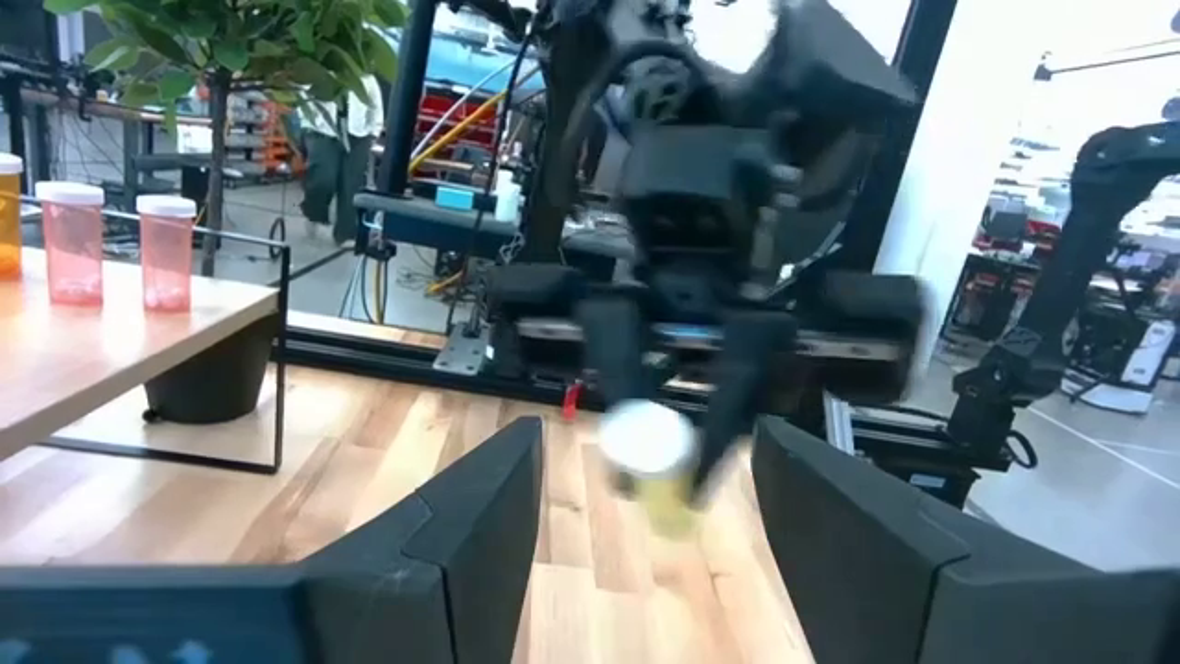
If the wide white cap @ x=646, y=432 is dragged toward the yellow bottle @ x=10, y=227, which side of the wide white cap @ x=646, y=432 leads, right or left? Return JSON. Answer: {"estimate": "left"}
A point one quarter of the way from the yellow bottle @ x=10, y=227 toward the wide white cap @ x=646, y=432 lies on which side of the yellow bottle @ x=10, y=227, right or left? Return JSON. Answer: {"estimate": "right"}
